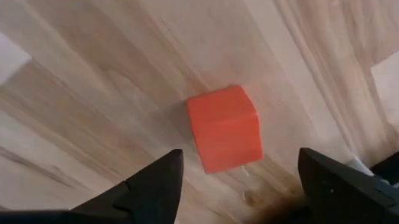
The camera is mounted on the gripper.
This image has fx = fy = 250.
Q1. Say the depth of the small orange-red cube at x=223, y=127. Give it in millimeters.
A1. 112

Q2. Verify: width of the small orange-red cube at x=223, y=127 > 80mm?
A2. No

